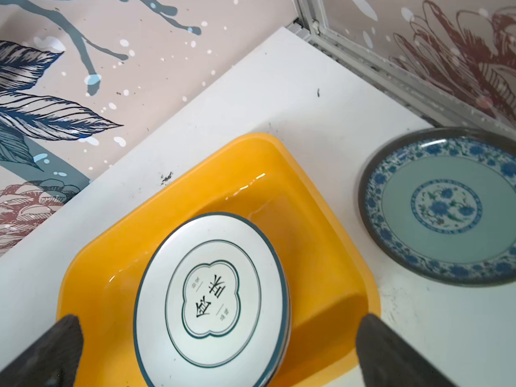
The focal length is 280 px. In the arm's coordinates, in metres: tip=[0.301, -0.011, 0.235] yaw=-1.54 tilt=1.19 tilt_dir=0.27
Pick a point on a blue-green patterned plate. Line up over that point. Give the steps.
Blue-green patterned plate: pixel (460, 207)
Spot straight below the gripper: (328, 368)
Error right in the image: about 0.136 m
Error up in the image: about 0.119 m
Image right, in the arm's axes = (cos(yaw), sin(yaw)) = (cos(-1.54), sin(-1.54)) = (0.031, -1.000)
Image up, in the arm's axes = (-sin(yaw), cos(yaw)) = (1.000, 0.031)
Move = error right * image right + error up * image up = 0.136 * (0.031, -1.000) + 0.119 * (1.000, 0.031) = (0.123, -0.132) m
Target = tip + move = (0.301, -0.011) + (0.123, -0.132) = (0.424, -0.143) m
Distance to move = sqrt(0.123^2 + (-0.132)^2) = 0.180 m
Lined up before the move (within 0.02 m)? 0.180 >= 0.02, so no
